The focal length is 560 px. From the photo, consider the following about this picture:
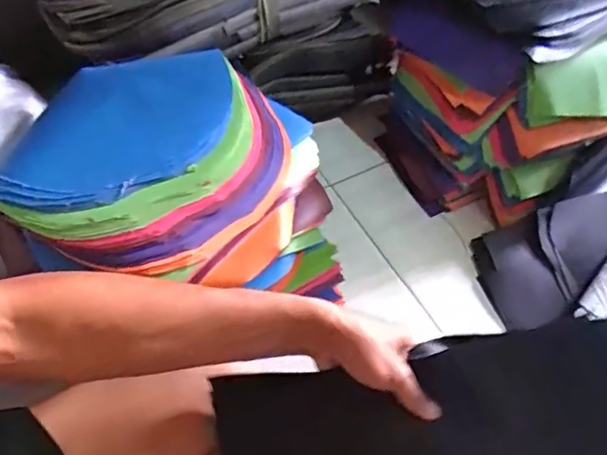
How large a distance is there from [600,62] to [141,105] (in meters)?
0.514

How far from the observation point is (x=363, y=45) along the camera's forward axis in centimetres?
73.5

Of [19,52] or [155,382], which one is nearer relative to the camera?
[155,382]

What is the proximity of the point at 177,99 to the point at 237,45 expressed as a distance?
20.8 centimetres

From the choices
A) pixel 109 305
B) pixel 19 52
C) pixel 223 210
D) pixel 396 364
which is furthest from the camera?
pixel 19 52

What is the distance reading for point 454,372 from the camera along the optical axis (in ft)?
1.646

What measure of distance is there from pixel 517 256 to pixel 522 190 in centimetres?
8.6

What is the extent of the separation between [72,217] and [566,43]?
54.9 cm

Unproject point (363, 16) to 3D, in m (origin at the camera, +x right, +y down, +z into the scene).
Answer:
(0.083, -0.300, 0.802)

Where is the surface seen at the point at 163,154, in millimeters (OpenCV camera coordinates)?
(-130, -67, 510)

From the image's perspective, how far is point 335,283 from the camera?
2.239ft

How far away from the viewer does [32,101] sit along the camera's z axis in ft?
2.126

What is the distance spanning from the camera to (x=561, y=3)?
65.5 cm

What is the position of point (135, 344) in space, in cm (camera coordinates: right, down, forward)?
(-12.5, 8.6, 40.9)

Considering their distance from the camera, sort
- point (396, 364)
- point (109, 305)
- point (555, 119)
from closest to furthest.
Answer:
point (109, 305) → point (396, 364) → point (555, 119)

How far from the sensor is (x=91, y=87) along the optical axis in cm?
56.8

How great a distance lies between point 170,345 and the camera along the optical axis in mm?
419

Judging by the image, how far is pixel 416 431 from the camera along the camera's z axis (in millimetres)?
514

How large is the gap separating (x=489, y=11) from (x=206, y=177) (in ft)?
1.232

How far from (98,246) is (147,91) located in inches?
6.76

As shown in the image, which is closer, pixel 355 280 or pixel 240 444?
pixel 240 444

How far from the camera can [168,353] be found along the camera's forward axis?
42.4 centimetres

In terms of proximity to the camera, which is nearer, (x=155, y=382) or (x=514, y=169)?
(x=155, y=382)
